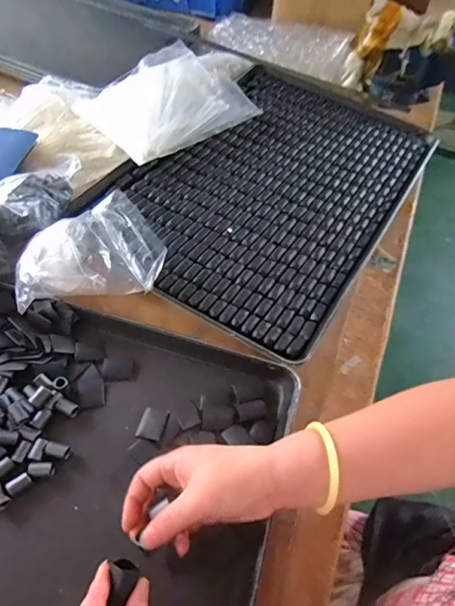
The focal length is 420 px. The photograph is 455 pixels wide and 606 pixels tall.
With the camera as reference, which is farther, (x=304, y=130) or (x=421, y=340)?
(x=421, y=340)

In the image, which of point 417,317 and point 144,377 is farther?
point 417,317

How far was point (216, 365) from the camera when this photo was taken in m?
0.474

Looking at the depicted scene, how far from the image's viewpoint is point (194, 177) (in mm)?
657

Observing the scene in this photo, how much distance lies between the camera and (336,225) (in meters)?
0.621

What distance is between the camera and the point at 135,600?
273mm

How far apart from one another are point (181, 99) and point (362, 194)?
0.343 meters

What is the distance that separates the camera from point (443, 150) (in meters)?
2.185

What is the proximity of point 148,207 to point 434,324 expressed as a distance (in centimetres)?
127.1

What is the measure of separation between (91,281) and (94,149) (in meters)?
0.317

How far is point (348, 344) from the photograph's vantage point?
1.735 feet

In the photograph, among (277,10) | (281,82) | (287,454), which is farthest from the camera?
(277,10)

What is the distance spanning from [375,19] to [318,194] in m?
0.483

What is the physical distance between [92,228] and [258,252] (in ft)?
0.718

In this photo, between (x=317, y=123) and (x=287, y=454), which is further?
(x=317, y=123)

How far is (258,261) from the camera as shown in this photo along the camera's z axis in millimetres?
565

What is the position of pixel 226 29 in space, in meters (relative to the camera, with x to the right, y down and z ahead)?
(-0.002, -0.655, 1.014)

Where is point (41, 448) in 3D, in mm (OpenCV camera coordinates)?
(-179, 140, 394)

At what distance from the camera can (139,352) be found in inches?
18.78

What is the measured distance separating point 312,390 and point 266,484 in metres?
0.179

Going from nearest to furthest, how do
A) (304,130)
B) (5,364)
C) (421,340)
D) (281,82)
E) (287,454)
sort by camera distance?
(287,454) < (5,364) < (304,130) < (281,82) < (421,340)

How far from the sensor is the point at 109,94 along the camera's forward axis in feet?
2.486

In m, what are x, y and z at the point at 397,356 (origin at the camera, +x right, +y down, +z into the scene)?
(0.568, 0.180, 1.381)
